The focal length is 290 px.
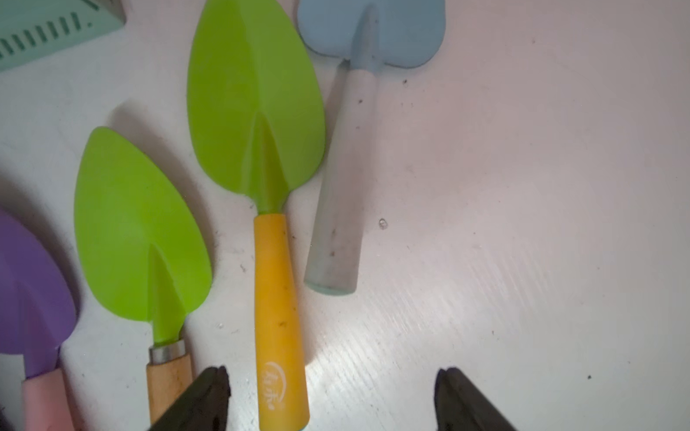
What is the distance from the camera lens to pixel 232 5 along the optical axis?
0.491ft

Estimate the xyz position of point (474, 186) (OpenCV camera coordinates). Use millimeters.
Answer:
(74, -15, 169)

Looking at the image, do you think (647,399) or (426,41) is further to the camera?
(647,399)

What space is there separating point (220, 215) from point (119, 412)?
5.44 inches

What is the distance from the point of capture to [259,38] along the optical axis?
15.3 centimetres

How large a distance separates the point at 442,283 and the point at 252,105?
5.67 inches

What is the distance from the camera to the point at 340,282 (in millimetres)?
136

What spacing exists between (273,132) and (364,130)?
5.0 centimetres

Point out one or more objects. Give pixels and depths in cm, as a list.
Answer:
- yellow-handled green shovel [280,319]: 14.9 cm
- pale blue shovel [367,18]: 16.0 cm
- wooden-handled green shovel [136,225]: 16.6 cm
- white worktop [567,184]: 16.9 cm

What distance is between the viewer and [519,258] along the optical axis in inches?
6.83

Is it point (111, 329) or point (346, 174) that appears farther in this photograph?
point (111, 329)

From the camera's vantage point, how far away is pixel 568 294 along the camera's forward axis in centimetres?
17.6

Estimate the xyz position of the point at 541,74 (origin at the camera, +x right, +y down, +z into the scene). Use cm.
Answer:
(10.8, -7.2, 16.4)

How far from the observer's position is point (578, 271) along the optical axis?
0.572 feet

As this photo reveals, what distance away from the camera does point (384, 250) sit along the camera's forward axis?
173 millimetres

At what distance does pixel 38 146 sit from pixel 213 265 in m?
0.119

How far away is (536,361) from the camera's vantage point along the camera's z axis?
0.589 ft
